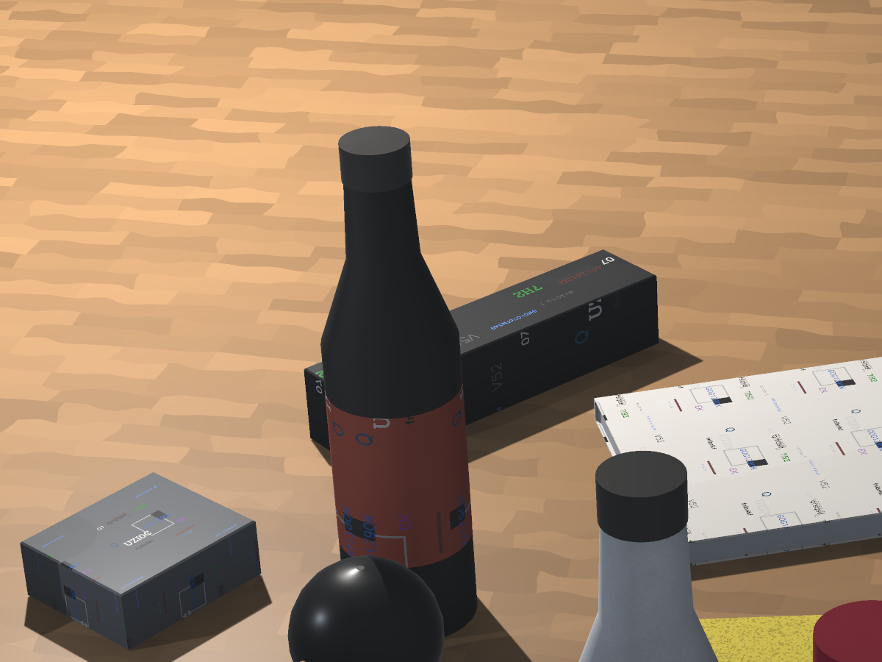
Input: is the camera less than 0.8 metres away from the box near column 140, row 559
Reply YES or NO.
Output: NO
Input: Need depth of the bottle near column 396, row 385 from the camera.
Output: around 1.20 metres
Input: Which is closer to where the photo was taken from, the spot at column 740, row 45 or the spot at column 405, row 590?
Output: the spot at column 405, row 590
Input: For the spot at column 294, row 229 and the spot at column 311, row 418, which is farther from the camera?
Output: the spot at column 294, row 229
Input: Along the viewing direction, how far away is the spot at column 98, row 521?
Output: around 1.32 metres
Input: i need the depth for the spot at column 722, row 376
Output: around 1.46 metres
Input: how far away is the spot at column 730, row 496 from the camera in this shot
Output: around 1.33 metres
Input: What is the true 3D distance from the box near column 140, row 559 to the bottle near column 396, row 385?
Output: around 0.16 metres
